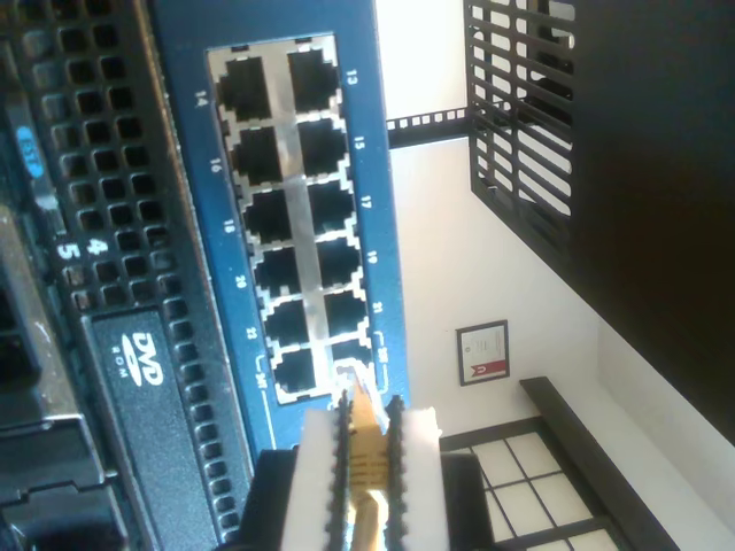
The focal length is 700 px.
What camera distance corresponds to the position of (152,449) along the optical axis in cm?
16.3

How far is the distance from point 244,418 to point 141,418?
2.8 centimetres

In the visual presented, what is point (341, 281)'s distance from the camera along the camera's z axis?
0.169m

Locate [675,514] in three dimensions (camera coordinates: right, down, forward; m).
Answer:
(1.390, 1.122, 3.268)

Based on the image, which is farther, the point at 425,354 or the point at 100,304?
the point at 425,354

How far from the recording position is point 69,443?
157 millimetres

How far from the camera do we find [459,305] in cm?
385.0

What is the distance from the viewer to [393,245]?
0.168 meters

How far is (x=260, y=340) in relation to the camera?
0.559 feet

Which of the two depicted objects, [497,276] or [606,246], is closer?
[606,246]

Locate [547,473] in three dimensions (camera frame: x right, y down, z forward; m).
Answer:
(0.917, 1.074, 3.765)

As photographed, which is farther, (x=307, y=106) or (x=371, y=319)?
(x=371, y=319)

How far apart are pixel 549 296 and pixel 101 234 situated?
399.0 cm

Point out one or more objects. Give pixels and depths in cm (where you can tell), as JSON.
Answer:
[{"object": "blue switch", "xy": [196, 148], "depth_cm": 14.7}, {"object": "cable", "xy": [363, 454]}]

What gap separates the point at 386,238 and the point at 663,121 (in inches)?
8.05

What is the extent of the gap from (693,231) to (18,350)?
27.1 cm

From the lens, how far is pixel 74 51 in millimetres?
127

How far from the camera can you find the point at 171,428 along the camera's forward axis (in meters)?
0.162
